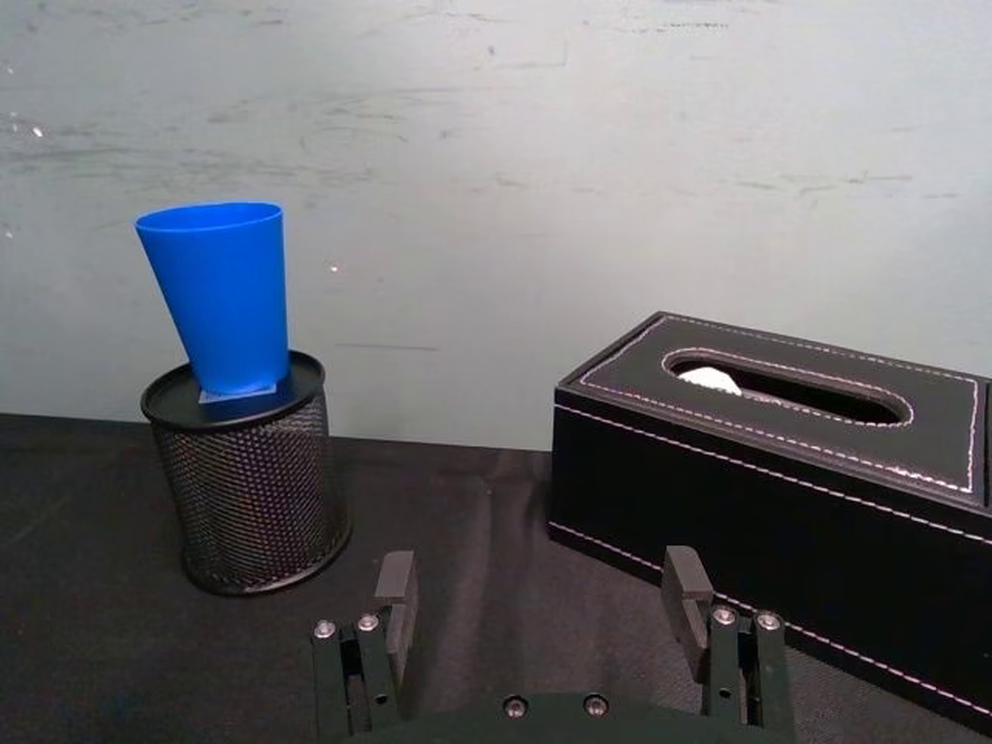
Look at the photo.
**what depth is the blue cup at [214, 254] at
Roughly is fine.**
Looks like 25 cm.

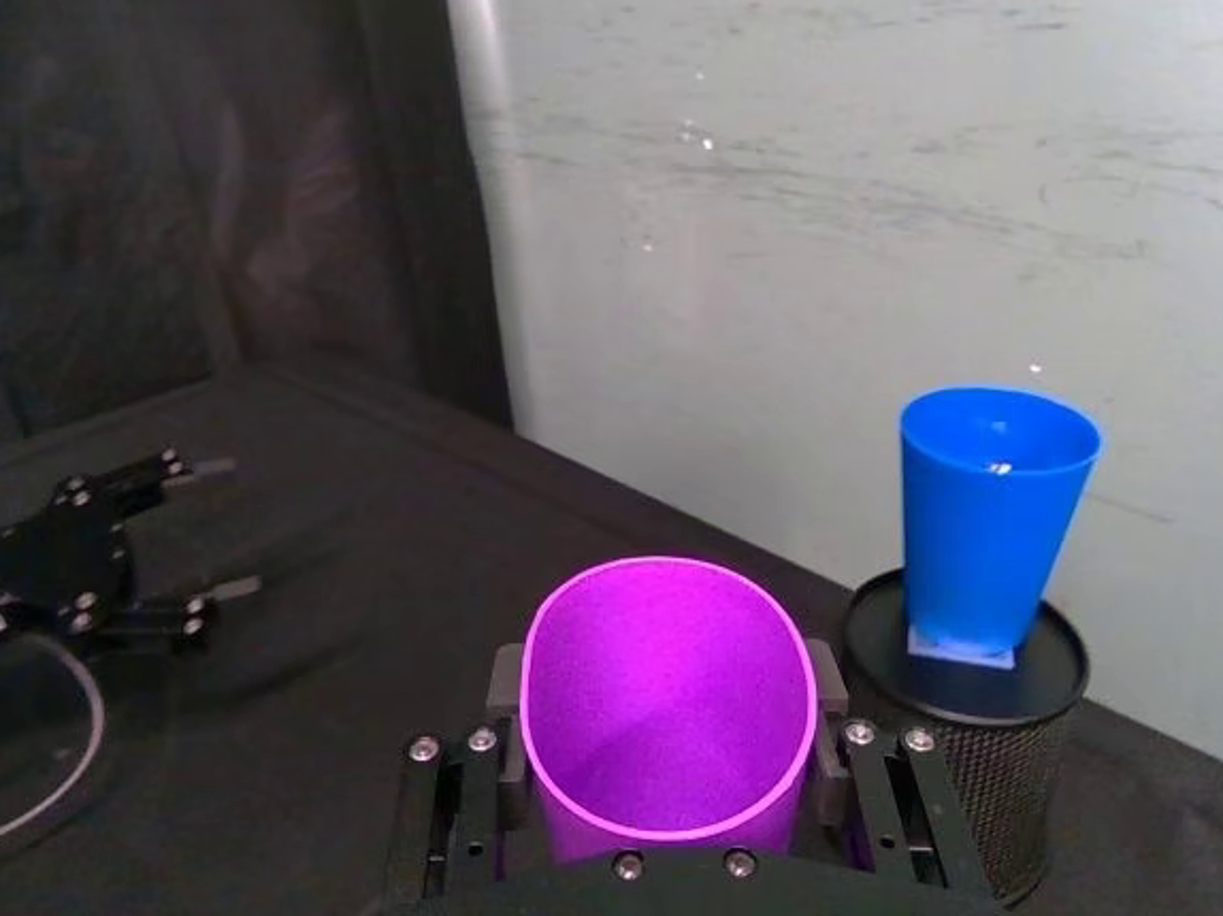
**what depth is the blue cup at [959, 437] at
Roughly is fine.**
Looks like 31 cm.

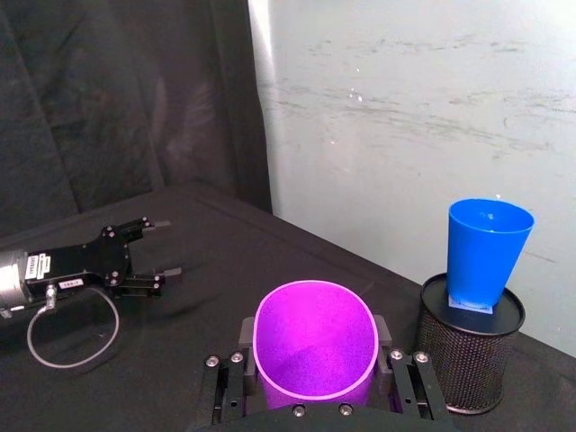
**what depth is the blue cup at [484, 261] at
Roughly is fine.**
Looks like 28 cm.

